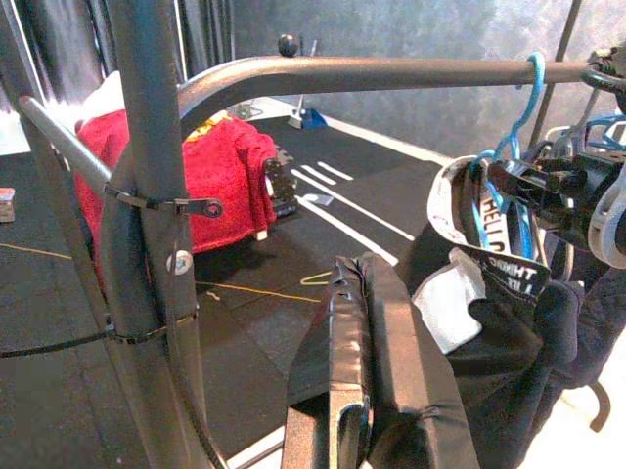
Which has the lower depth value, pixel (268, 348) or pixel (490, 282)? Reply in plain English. Pixel (490, 282) is the nearer one.
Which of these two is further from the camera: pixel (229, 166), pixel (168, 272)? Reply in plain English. Pixel (229, 166), it's more distant.
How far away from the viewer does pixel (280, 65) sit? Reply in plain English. That's 8.9 inches.
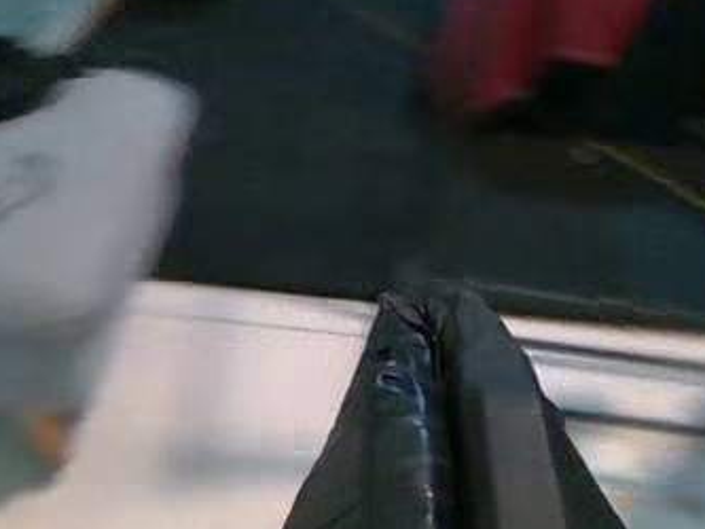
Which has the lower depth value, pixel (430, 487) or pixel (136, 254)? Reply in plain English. Pixel (430, 487) is the nearer one.
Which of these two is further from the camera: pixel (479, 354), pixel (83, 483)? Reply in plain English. Pixel (83, 483), it's more distant.
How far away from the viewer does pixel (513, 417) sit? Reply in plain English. That's 3.0 inches.
